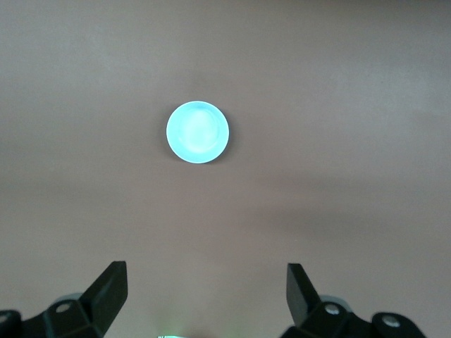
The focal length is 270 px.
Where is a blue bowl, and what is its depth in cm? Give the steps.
Pixel: (197, 132)
Edge pixels: (165, 132), (229, 132)
Apparent size = 229 - 165 = 64 px
Real size: about 12.6 cm
Distance from the camera = focal length * real size / apparent size = 270 * 12.6 / 64 = 53.2 cm
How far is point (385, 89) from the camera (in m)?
0.56
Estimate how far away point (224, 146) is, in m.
0.54
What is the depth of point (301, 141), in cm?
58.3
